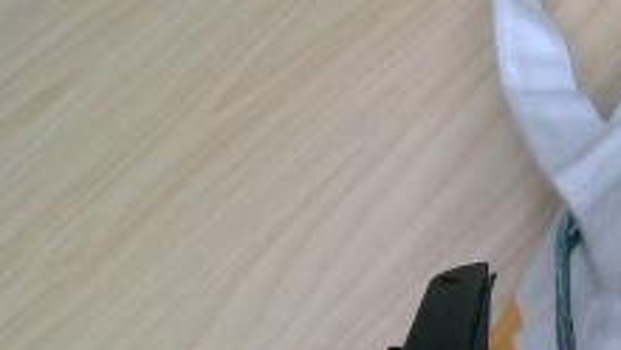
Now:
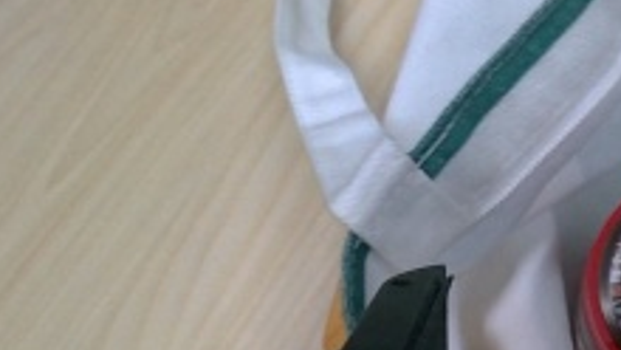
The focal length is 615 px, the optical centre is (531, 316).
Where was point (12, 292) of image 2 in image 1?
[155, 212]
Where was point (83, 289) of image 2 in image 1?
[224, 227]
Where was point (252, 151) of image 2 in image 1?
[436, 118]
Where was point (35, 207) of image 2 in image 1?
[198, 127]
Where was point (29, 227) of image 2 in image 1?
[187, 147]
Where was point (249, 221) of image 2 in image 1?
[415, 196]
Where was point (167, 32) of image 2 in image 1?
out of view
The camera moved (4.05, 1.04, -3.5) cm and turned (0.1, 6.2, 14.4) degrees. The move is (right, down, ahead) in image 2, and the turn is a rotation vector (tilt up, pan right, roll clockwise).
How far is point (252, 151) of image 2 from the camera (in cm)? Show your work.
Match in image 1: (436, 118)
Lens distortion: small
With the camera's turn undone = (436, 118) rotated by (-0.1, -6.2, -14.4) degrees = (319, 153)
Parallax in x = 319 - 252 = 67 px
Pixels from centre = 319 - 531 = -212 px
Depth = (focal length × move right - pixels from centre × move ahead) / parallax = (615 × 4.05 - (-212) × (-3.5)) / 67 = (2490.75 - 742) / 67 = 1748.75 / 67 = 26.1 cm
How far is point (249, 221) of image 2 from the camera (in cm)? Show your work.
Match in image 1: (415, 196)
Lens distortion: small
With the camera's turn undone = (415, 196) rotated by (-0.1, -6.2, -14.4) degrees = (318, 236)
Parallax in x = 318 - 249 = 69 px
Pixels from centre = 318 - 531 = -213 px
Depth = (focal length × move right - pixels from centre × move ahead) / parallax = (615 × 4.05 - (-213) × (-3.5)) / 69 = (2490.75 - 745.5) / 69 = 1745.25 / 69 = 25.3 cm
